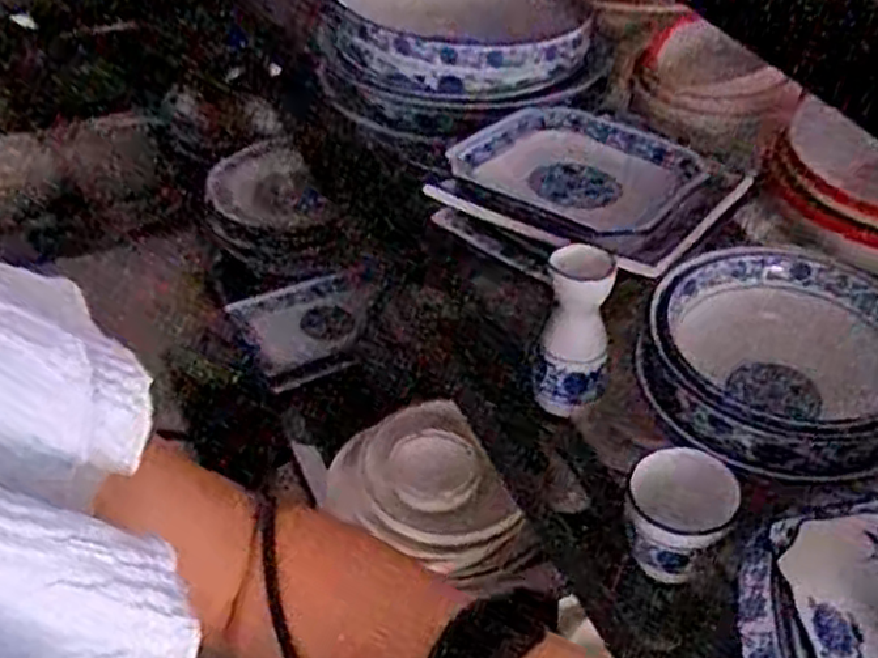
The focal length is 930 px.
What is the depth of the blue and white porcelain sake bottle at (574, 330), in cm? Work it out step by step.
Edge pixels: (587, 244), (561, 418)
True span ≈ 12.8 cm
Span in the image = √((587 - 561)² + (418 - 244)²) = 176 px
Distance from the camera = focal length · true span / span in the image = 930 · 12.8 / 176 = 67.6 cm
